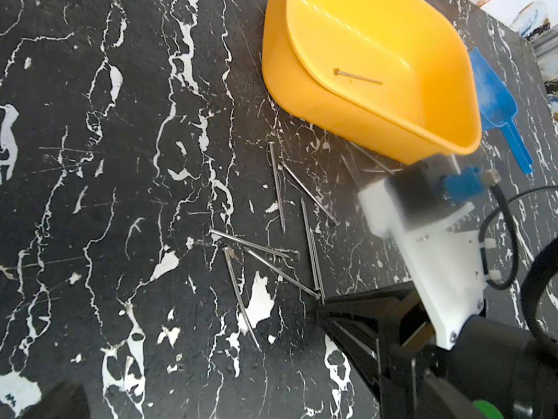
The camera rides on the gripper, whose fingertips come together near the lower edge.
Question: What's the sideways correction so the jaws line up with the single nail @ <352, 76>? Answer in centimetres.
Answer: Right: 10.4 cm.

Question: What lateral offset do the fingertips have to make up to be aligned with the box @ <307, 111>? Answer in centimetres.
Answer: Right: 4.6 cm.

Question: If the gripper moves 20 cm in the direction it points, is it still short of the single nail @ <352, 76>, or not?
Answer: Yes.

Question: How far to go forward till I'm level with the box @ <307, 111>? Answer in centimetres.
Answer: Around 24.2 cm.

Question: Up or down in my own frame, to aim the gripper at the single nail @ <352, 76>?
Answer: Up.

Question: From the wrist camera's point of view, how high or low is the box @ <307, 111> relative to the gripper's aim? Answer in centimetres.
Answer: Up: 1.5 cm.

